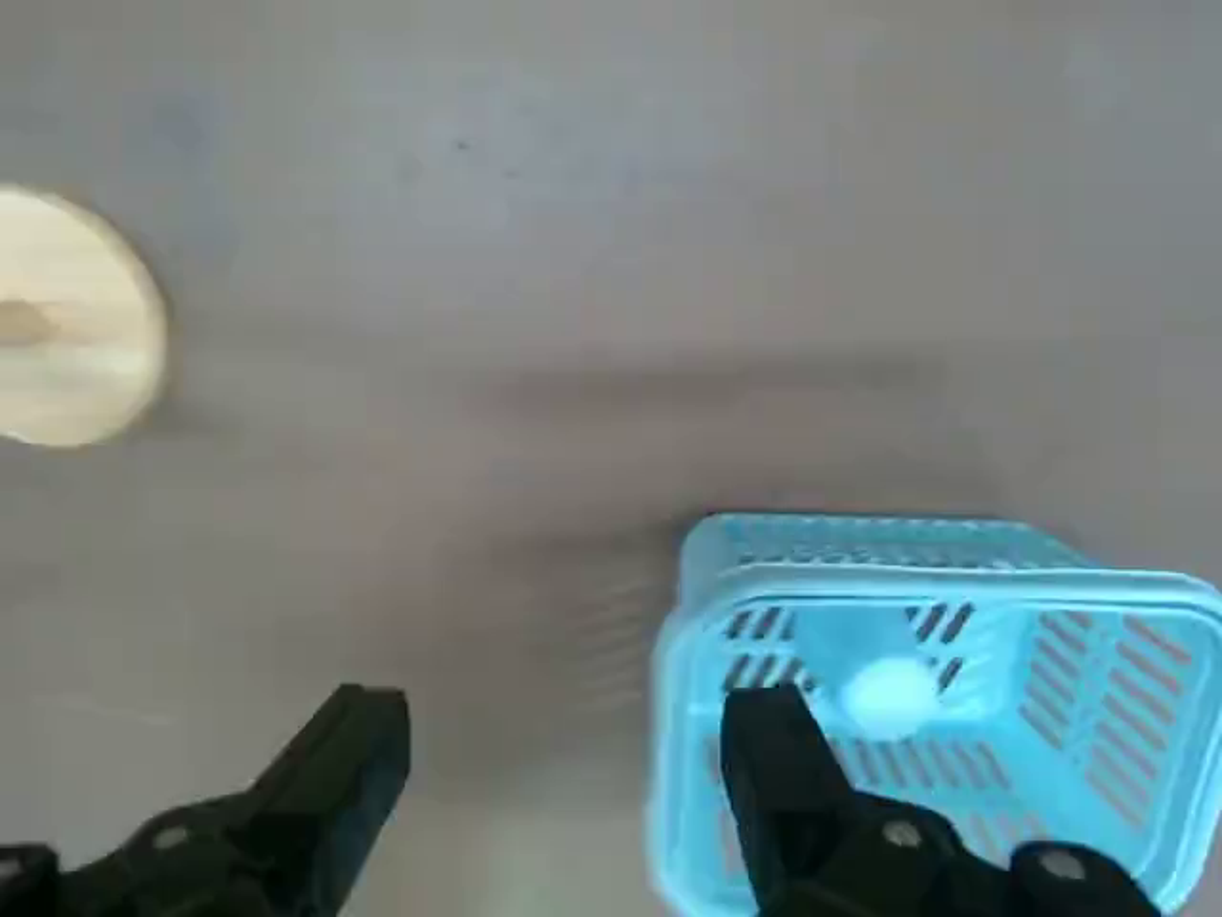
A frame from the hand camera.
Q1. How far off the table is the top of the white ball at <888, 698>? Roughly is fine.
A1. 92 millimetres

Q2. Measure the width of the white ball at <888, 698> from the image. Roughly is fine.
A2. 51 millimetres

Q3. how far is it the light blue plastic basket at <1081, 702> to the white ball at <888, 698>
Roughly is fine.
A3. 131 millimetres

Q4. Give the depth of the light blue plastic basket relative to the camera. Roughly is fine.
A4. 440 millimetres

